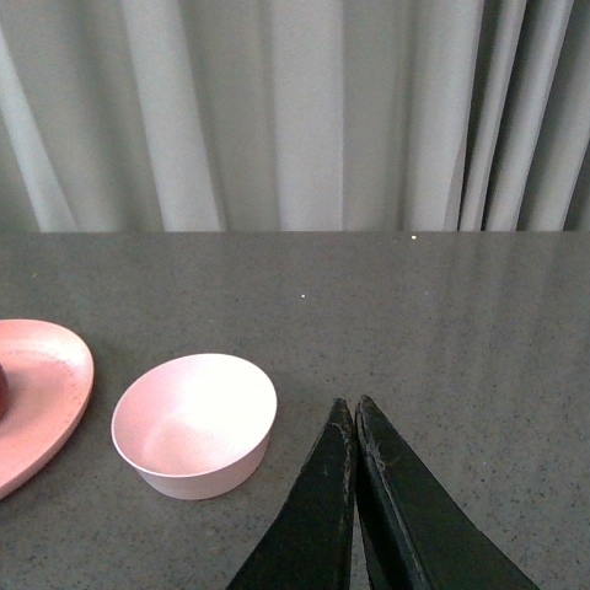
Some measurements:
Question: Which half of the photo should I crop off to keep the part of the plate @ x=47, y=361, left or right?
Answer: Right

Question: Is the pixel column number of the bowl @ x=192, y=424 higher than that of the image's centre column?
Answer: No

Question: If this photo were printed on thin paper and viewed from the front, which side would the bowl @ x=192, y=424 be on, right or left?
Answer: Left

